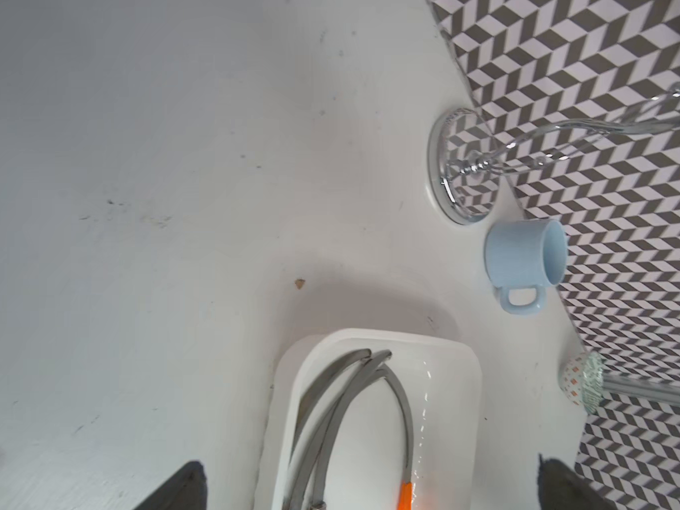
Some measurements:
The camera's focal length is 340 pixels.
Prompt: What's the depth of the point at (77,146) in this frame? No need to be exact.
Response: Roughly 10 inches.

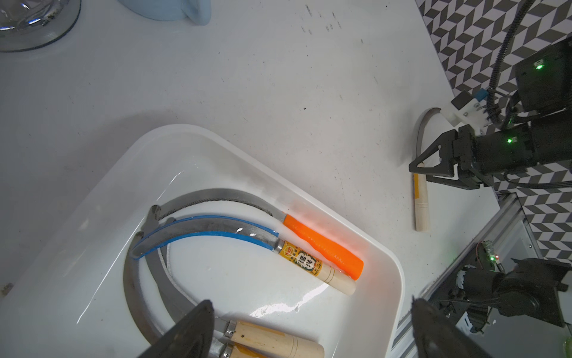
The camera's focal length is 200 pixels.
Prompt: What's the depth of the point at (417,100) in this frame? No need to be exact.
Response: Roughly 17 inches.

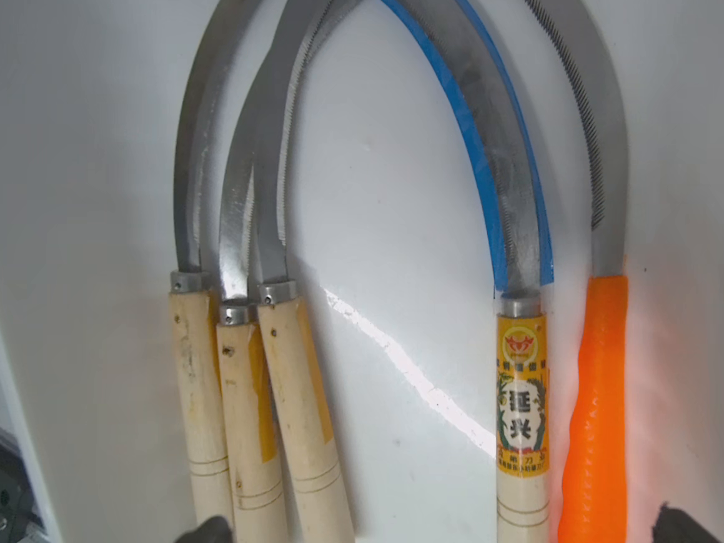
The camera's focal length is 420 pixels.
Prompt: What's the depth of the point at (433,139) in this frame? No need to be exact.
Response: Roughly 7 inches.

